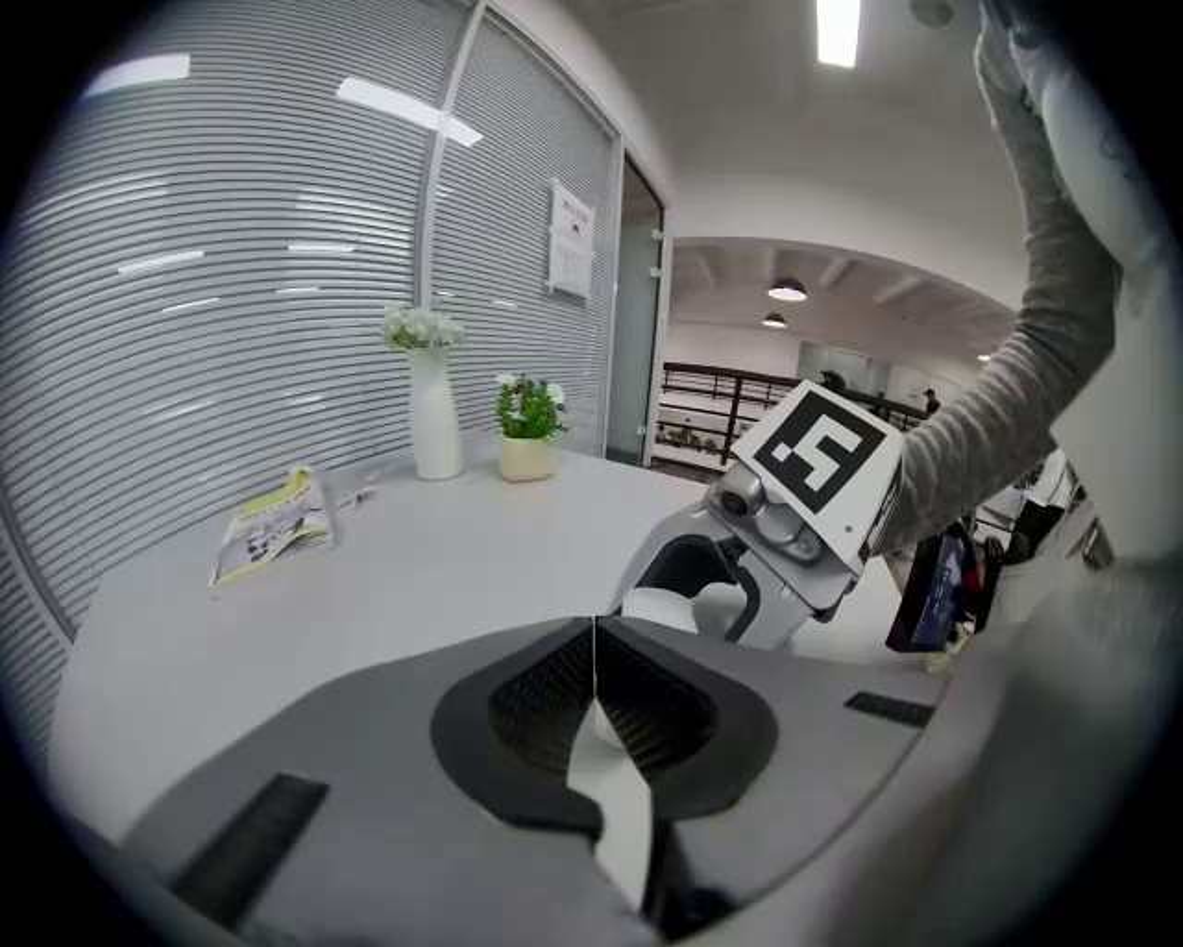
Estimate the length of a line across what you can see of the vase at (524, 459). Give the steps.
True size ≈ 10.0 cm
Edges: (500, 459), (553, 459)
Apparent size = 553 - 500 = 53 px
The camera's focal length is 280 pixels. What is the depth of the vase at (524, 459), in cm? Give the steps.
Depth = focal length · true size / apparent size = 280 · 10.0 / 53 = 52.8 cm
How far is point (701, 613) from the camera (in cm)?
23.6
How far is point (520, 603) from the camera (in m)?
0.248
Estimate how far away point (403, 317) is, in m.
0.355
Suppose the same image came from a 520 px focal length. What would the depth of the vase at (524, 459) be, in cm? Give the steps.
Depth = focal length · true size / apparent size = 520 · 10.0 / 53 = 98.1 cm
